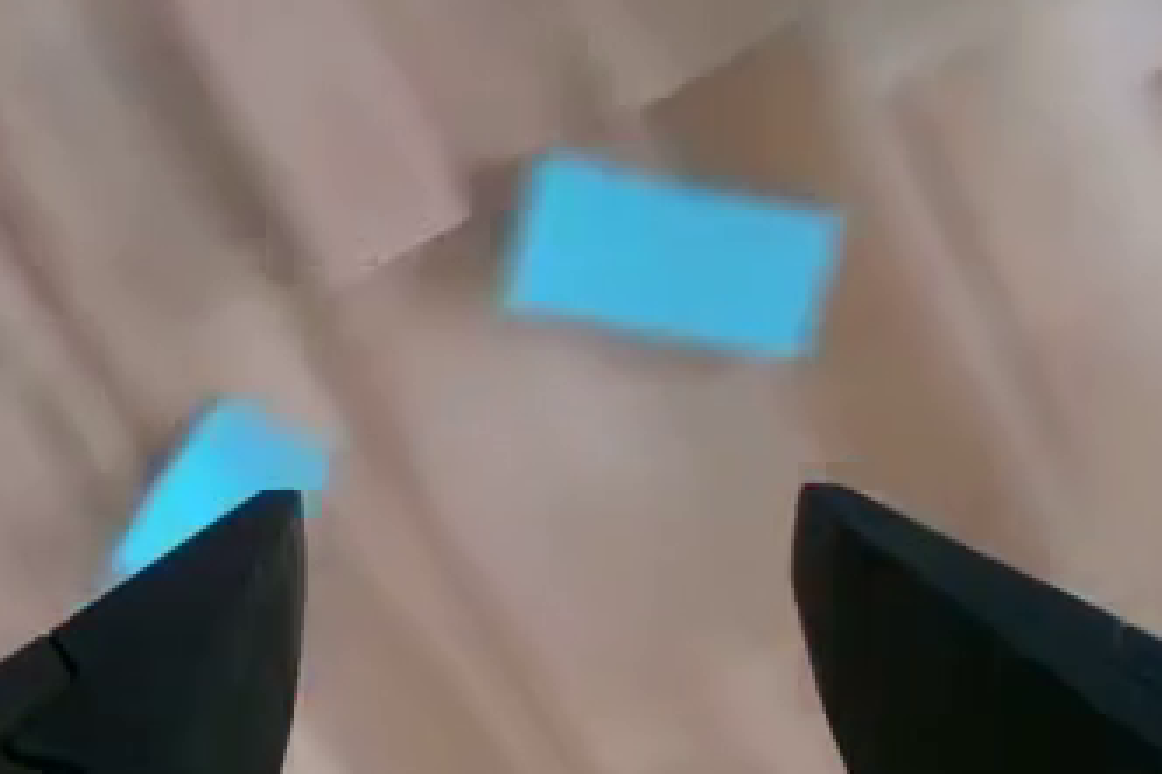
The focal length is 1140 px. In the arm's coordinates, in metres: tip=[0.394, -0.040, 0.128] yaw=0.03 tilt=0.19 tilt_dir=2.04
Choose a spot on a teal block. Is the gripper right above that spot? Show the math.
Teal block: pixel (663, 260)
Going straight down, the gripper lands at: (560, 316)
Error right in the image ≈ 0.020 m
Error up in the image ≈ 0.011 m
Image right, in the arm's axes = (cos(yaw), sin(yaw)) = (cos(0.03), sin(0.03)) = (1.000, 0.030)
Image up, in the arm's axes = (-sin(yaw), cos(yaw)) = (-0.030, 1.000)
Move = error right * image right + error up * image up = 0.020 * (1.000, 0.030) + 0.011 * (-0.030, 1.000) = (0.020, 0.012) m
New position = tip + move = (0.394, -0.040) + (0.020, 0.012) = (0.414, -0.028) m
Distance to move = sqrt(0.020^2 + 0.012^2) = 0.023 m
Lined up (within 0.02 m)? 0.023 >= 0.02, so no
